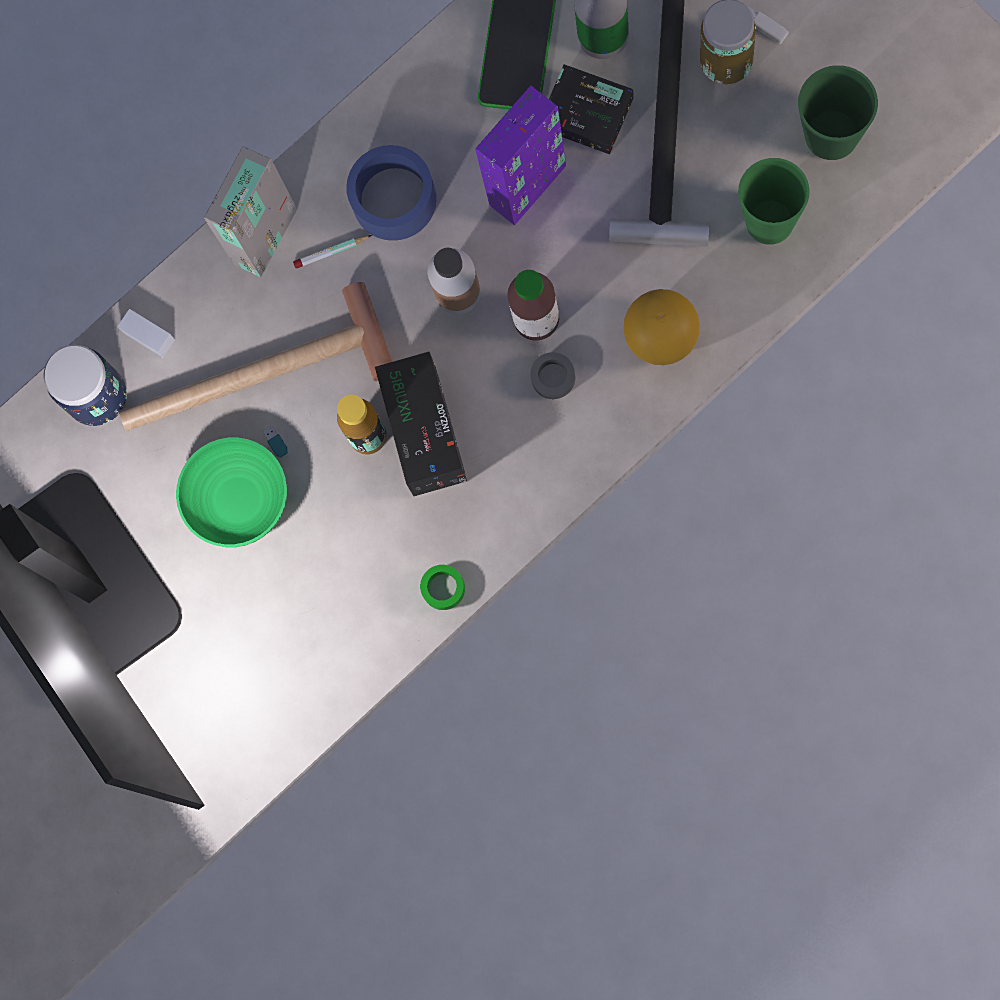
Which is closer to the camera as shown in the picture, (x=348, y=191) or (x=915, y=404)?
(x=348, y=191)

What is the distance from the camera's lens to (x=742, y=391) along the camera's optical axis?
3353 mm

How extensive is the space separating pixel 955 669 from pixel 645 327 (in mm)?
1067

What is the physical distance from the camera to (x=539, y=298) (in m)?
2.384

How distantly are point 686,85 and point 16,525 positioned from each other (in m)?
0.911

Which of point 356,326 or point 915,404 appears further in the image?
point 915,404

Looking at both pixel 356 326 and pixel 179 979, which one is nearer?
pixel 356 326

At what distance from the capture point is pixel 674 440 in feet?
10.981

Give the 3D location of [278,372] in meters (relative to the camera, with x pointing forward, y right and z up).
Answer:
(2.492, -0.247, 0.142)

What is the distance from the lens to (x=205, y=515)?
2.477 metres

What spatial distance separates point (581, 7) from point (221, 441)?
2.028 ft

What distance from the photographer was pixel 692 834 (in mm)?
3232

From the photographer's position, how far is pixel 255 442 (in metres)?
2.455

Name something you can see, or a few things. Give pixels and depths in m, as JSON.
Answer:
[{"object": "box", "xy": [590, 108], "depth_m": 2.514}, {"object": "cup", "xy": [772, 199], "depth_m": 2.500}]

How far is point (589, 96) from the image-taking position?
8.258 feet

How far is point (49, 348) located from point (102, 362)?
1053 mm

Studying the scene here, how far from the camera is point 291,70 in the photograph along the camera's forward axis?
3.509 m

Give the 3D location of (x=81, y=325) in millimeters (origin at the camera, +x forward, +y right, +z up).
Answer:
(3454, -646, 269)
